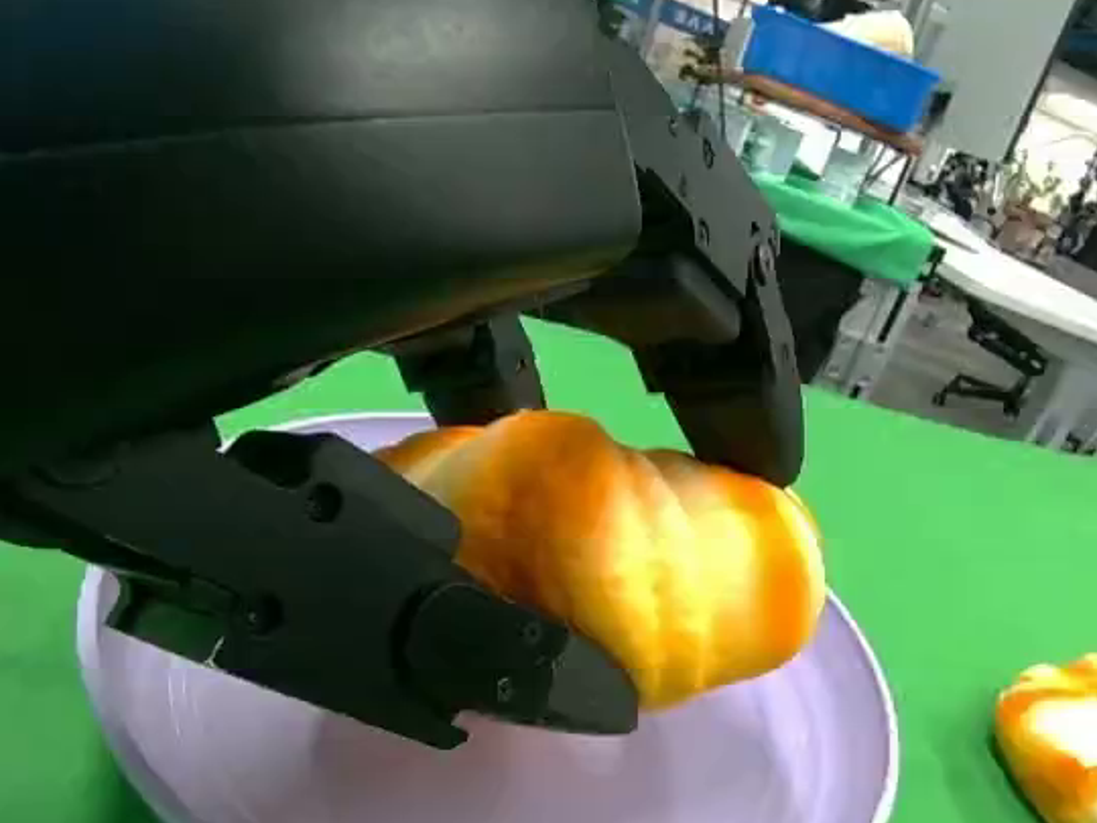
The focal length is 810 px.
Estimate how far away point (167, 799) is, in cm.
12.7
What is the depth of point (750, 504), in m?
0.146
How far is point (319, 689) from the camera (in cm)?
8.6
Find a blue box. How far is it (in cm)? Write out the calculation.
Pixel: (870, 82)
Edge pixels: (753, 38), (925, 104)
Size in pixels = sqrt((925 - 753)^2 + (104 - 38)^2) = 184 px
Actual size ≈ 22.7 cm
Depth = focal length * actual size / size in pixels = 810 * 22.7 / 184 = 99.9 cm
